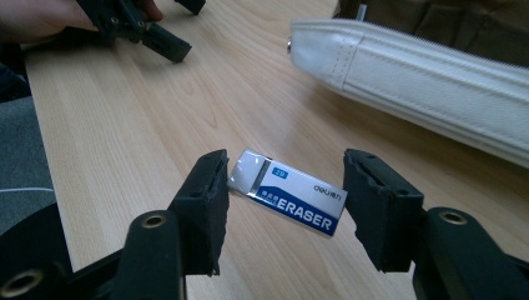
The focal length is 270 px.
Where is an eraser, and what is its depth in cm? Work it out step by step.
Location: (300, 196)
Opposite edges: (233, 167), (339, 214)
Apparent span = √((339 − 233)² + (214 − 167)²) = 116 px
Real span ≈ 4.3 cm
Distance from the camera = focal length × real span / apparent span = 270 × 4.3 / 116 = 10.0 cm
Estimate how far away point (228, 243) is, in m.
0.167
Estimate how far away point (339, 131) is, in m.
0.210
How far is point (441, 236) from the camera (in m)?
0.061
